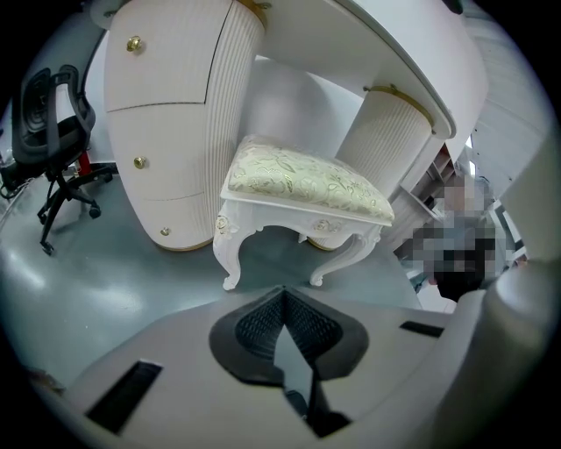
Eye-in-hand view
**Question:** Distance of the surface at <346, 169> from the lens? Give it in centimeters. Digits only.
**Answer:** 27.9

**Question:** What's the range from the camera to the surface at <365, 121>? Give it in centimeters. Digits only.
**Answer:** 34.3

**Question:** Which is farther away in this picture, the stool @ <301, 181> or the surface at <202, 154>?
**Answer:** surface at <202, 154>

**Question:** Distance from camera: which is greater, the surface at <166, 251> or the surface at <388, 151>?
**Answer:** surface at <166, 251>

